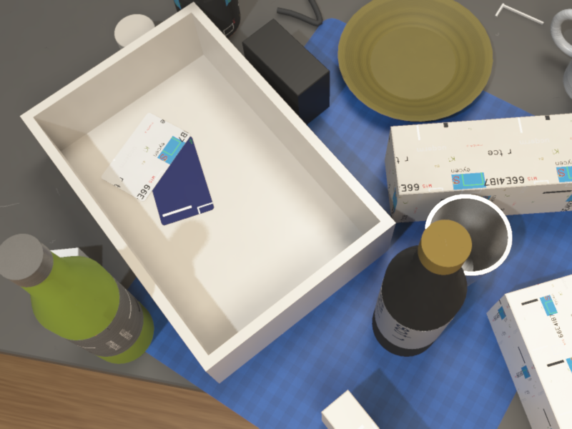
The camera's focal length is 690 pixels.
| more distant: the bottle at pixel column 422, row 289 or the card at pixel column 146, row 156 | the card |
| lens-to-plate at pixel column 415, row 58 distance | 72.4 cm |
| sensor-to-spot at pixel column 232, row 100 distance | 71.9 cm |
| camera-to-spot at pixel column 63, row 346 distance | 64.0 cm |
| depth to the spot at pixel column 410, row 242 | 65.6 cm |
